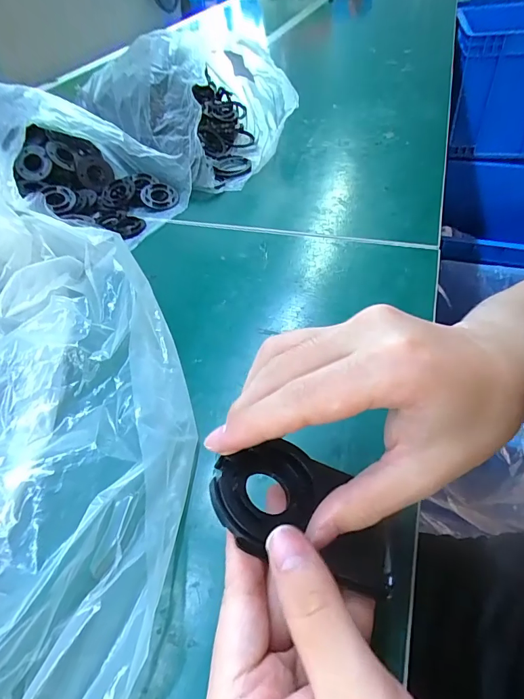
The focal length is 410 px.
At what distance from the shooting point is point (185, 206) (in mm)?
473

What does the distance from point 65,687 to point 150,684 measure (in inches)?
1.40

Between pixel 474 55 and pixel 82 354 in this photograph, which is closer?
pixel 82 354

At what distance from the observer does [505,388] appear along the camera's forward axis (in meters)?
0.16

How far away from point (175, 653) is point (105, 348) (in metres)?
0.20

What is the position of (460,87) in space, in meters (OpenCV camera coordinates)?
(0.516, -0.684, 1.063)

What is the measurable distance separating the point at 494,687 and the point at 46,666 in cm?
34.6

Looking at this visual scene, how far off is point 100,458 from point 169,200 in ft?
1.12

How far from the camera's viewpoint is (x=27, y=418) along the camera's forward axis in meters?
0.27

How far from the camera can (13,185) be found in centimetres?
38.6

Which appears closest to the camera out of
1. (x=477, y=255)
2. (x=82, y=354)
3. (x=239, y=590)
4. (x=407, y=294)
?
(x=239, y=590)

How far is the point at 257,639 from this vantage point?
14.3 cm

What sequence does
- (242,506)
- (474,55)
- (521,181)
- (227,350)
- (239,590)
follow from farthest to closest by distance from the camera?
1. (521,181)
2. (474,55)
3. (227,350)
4. (242,506)
5. (239,590)

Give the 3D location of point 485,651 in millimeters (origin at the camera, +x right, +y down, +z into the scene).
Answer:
(193, 260, 352)

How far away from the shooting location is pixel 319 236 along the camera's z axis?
0.42 m

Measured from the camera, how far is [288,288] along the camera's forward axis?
0.36m

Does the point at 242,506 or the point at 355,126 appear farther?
the point at 355,126

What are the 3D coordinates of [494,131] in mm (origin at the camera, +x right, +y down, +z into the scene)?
(607, -570, 1064)

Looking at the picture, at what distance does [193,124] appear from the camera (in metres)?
0.47

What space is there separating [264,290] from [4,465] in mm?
232

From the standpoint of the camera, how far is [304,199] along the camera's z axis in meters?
0.47

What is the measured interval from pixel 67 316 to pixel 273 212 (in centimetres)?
25.7

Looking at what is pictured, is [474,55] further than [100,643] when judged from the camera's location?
Yes
